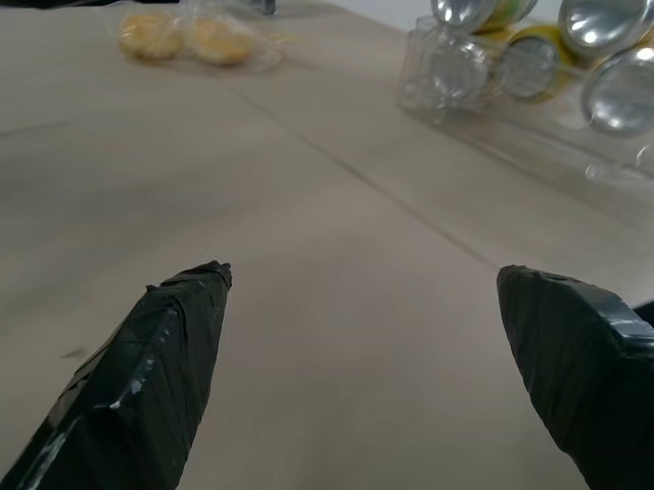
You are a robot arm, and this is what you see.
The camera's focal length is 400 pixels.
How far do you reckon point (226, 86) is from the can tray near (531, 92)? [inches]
about 10.7 inches
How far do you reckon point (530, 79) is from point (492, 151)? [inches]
about 2.4 inches
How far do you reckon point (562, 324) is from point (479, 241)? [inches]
about 7.1 inches
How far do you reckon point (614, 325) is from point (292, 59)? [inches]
about 18.2 inches
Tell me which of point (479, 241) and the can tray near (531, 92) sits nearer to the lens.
point (479, 241)
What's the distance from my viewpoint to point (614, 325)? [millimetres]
about 64 millimetres
